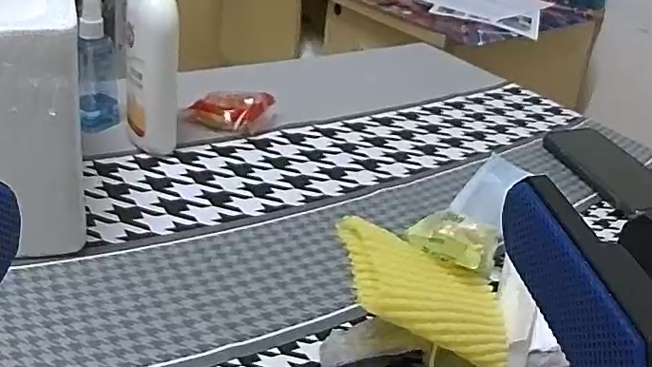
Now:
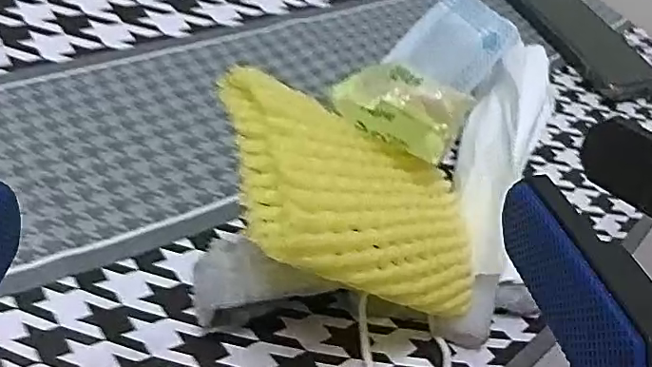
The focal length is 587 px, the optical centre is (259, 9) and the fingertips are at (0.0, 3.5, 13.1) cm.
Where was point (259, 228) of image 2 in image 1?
[364, 299]
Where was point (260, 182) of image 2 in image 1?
[362, 277]
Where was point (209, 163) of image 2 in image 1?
[326, 288]
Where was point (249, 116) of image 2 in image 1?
[353, 242]
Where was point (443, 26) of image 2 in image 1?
[483, 183]
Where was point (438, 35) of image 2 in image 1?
[481, 190]
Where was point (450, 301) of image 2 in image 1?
[491, 355]
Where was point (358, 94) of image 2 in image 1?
[423, 231]
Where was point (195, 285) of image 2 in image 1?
[320, 361]
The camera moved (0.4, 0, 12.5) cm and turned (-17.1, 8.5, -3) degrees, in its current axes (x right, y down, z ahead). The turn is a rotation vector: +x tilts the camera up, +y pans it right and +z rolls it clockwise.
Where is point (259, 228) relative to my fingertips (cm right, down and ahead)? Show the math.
Match in image 1: (364, 299)
Lens distortion: too large to triangulate
Depth ≈ 13.0 cm
Right of the camera ≈ 0.0 cm
Down from the camera ≈ 5.1 cm
From the fingertips = (right, down, depth) - fingertips = (0.0, 5.1, 13.0) - (0.0, 3.5, 13.1) = (0.0, 1.6, -0.1) cm
Between the fingers? maybe
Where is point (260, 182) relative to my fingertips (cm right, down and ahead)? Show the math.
Match in image 1: (362, 277)
Lens distortion: too large to triangulate
Depth ≈ 13.8 cm
Right of the camera = (x - centre x) · depth / focal length = (260 - 259) · 13.8 / 587 = 0.0 cm
Down from the camera = (y - centre y) · depth / focal length = (182 - 9) · 13.8 / 587 = 4.1 cm
From the fingertips = (right, down, depth) - fingertips = (0.0, 4.1, 13.8) - (0.0, 3.5, 13.1) = (0.0, 0.6, 0.7) cm
Between the fingers? maybe
